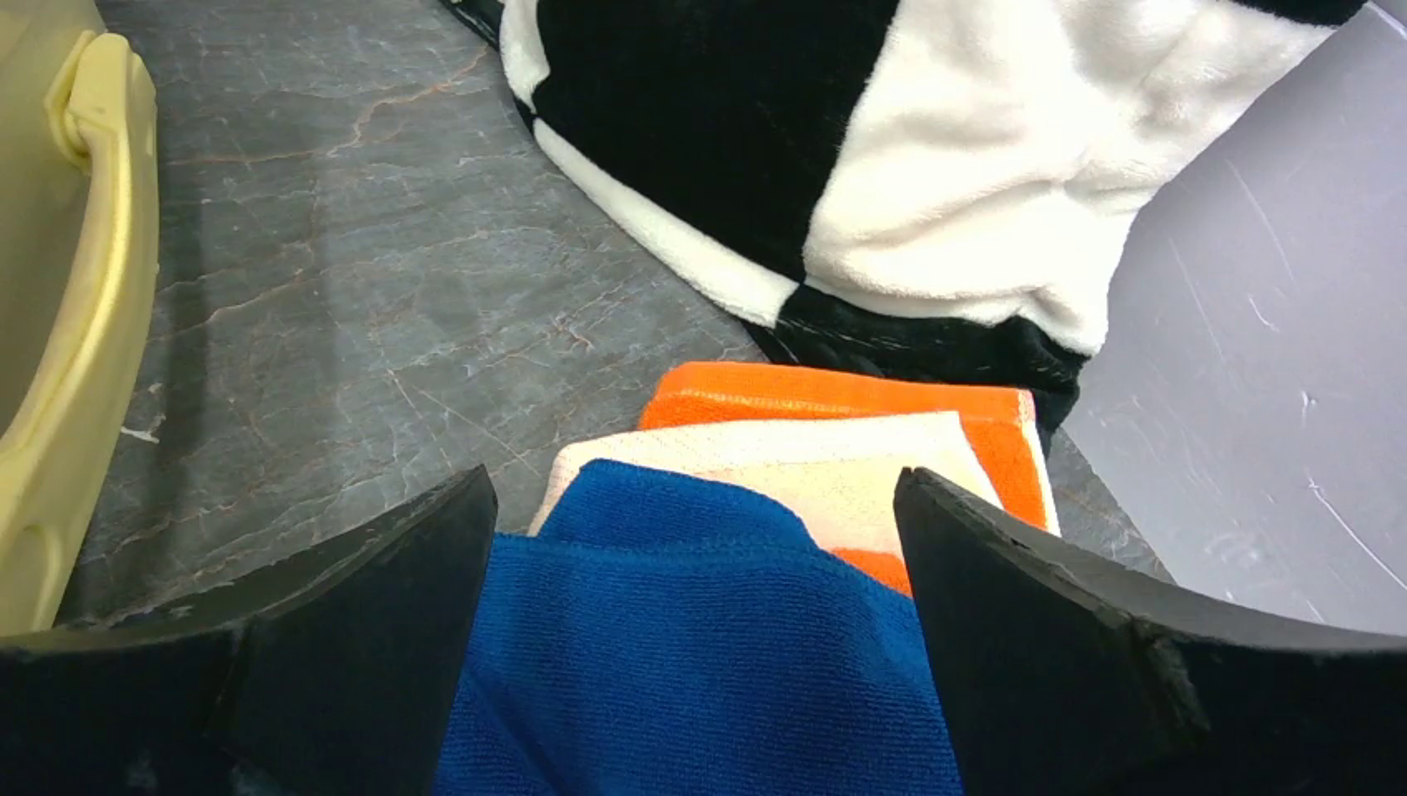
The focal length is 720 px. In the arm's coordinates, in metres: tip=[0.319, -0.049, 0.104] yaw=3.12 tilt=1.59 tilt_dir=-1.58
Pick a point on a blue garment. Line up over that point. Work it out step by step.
Blue garment: at (696, 662)
Going straight down, the gripper lands at: (666, 556)
Gap right in the image ≈ 0.008 m
Gap up in the image ≈ -0.025 m
Image right, in the arm's axes = (cos(yaw), sin(yaw)) = (cos(3.12), sin(3.12)) = (-1.000, 0.022)
Image up, in the arm's axes = (-sin(yaw), cos(yaw)) = (-0.022, -1.000)
Move = gap right × image right + gap up × image up = 0.008 × (-1.000, 0.022) + (-0.025) × (-0.022, -1.000) = (-0.007, 0.025) m
Target = tip + move = (0.319, -0.049) + (-0.007, 0.025) = (0.312, -0.024) m
Length of the move = √((-0.007)² + 0.025²) = 0.026 m
Lined up already (within 0.02 m)? 0.026 ≥ 0.02, so no
